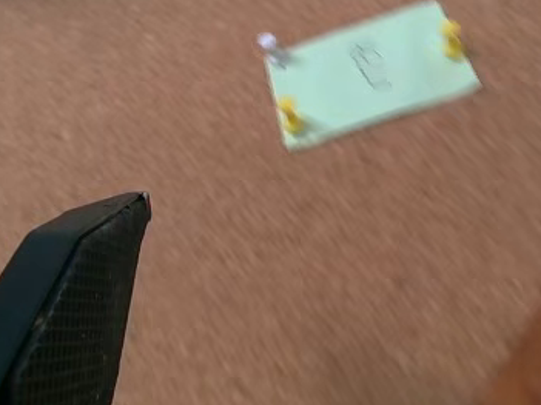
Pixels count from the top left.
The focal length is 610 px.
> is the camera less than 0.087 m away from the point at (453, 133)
Nope.
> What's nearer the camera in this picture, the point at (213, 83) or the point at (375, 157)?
The point at (375, 157).
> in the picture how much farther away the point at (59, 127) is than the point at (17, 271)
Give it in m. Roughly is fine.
0.20 m.
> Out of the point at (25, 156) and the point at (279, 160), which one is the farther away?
The point at (25, 156).
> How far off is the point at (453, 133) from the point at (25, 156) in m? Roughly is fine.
0.18 m.
